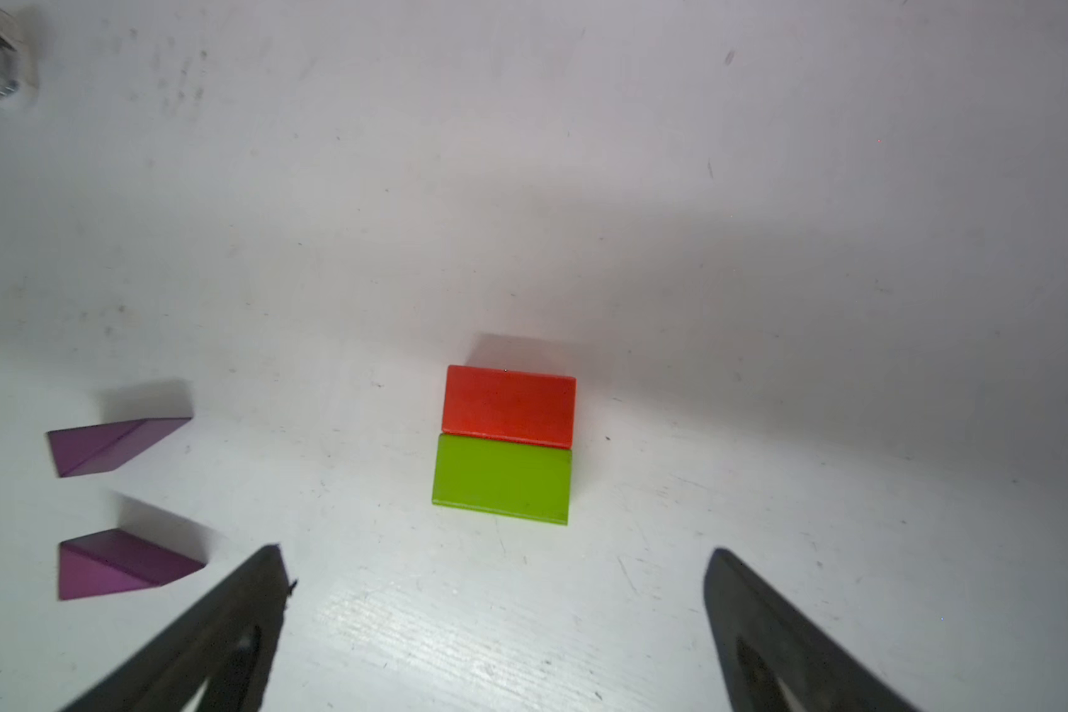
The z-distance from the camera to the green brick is 188 mm.
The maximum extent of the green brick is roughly 59 mm.
